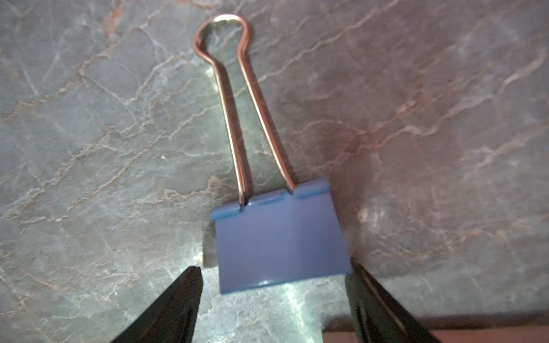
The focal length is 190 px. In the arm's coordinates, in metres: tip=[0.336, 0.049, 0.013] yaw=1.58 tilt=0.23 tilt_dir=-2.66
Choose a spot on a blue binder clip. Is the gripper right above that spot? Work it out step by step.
Blue binder clip: at (304, 253)
Spot straight below the gripper: (273, 269)
Offset right in the picture ~ 0.013 m
Offset up in the picture ~ 0.023 m
Picture right, in the arm's axes = (cos(yaw), sin(yaw)) = (cos(1.58), sin(1.58)) = (-0.009, 1.000)
Picture up, in the arm's axes = (-sin(yaw), cos(yaw)) = (-1.000, -0.009)
Move = offset right * picture right + offset up * picture up = 0.013 * (-0.009, 1.000) + 0.023 * (-1.000, -0.009) = (-0.023, 0.013) m
Goal = tip + move = (0.336, 0.049) + (-0.023, 0.013) = (0.313, 0.062) m
Distance to move = sqrt((-0.023)**2 + 0.013**2) = 0.026 m
Lined up (within 0.02 m)? 0.026 >= 0.02, so no
